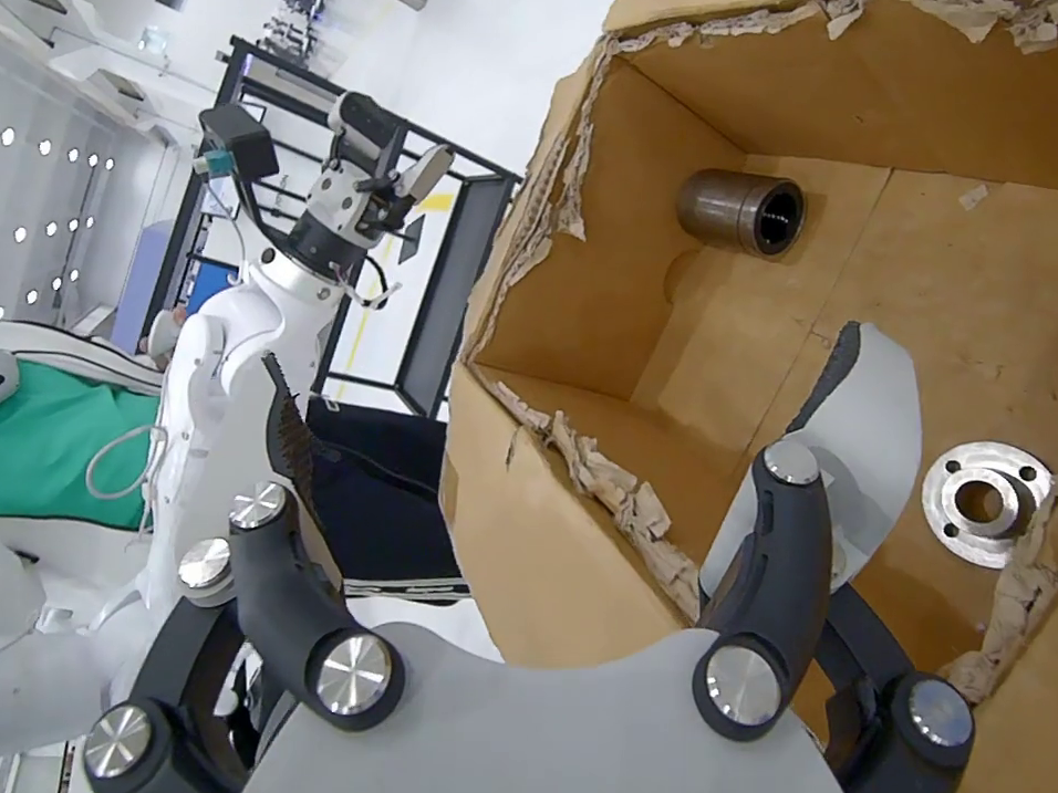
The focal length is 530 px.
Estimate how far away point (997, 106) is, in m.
0.215
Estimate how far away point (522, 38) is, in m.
2.609
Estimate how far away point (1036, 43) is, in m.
0.164
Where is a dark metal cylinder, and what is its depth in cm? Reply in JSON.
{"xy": [742, 214], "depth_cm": 35.1}
